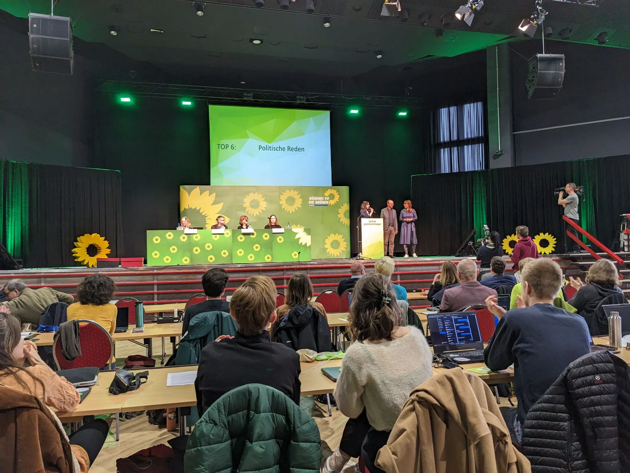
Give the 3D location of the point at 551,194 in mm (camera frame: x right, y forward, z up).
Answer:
(5688, 10930, 1021)

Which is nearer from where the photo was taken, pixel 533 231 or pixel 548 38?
pixel 548 38

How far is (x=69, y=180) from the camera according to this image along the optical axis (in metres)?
9.81

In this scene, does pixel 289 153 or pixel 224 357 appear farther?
pixel 289 153

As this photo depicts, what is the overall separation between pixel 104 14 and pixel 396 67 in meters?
7.28

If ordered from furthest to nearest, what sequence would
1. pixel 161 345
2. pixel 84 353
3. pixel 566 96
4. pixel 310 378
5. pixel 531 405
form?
1. pixel 566 96
2. pixel 161 345
3. pixel 84 353
4. pixel 310 378
5. pixel 531 405

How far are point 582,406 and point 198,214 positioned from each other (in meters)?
10.3

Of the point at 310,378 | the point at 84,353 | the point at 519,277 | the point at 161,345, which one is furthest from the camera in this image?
the point at 161,345

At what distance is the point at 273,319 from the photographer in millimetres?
2156

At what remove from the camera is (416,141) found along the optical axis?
42.4ft

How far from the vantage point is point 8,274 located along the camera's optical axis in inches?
279

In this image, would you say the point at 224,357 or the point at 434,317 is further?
the point at 434,317

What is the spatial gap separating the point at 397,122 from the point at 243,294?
11.8 metres

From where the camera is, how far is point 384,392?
165cm

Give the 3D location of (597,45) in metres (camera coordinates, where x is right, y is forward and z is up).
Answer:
(6.64, 10.65, 4.47)

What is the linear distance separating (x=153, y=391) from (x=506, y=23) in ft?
26.1

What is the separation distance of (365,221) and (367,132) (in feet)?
11.4

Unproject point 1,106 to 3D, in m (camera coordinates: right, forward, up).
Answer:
(-6.08, 8.79, 2.52)

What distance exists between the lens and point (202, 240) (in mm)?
8289

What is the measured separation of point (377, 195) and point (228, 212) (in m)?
4.17

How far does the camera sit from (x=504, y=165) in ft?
37.9

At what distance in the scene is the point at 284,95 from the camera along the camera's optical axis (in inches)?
466

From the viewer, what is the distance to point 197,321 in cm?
282
